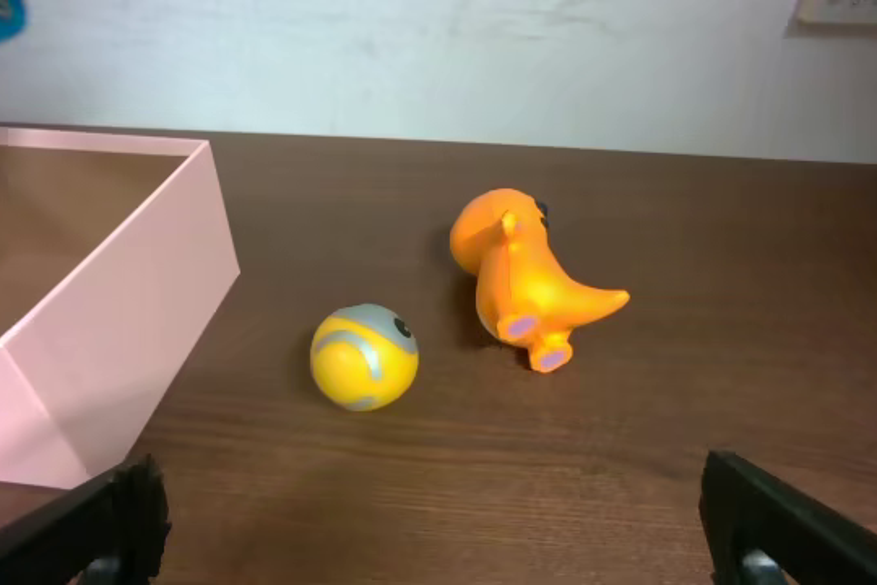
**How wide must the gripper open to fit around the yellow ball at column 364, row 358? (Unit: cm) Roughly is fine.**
6 cm

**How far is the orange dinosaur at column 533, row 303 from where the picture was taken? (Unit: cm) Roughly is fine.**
31 cm

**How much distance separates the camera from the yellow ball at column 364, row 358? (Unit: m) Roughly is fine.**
0.28 m

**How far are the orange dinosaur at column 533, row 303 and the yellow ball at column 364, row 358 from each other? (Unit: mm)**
103 mm

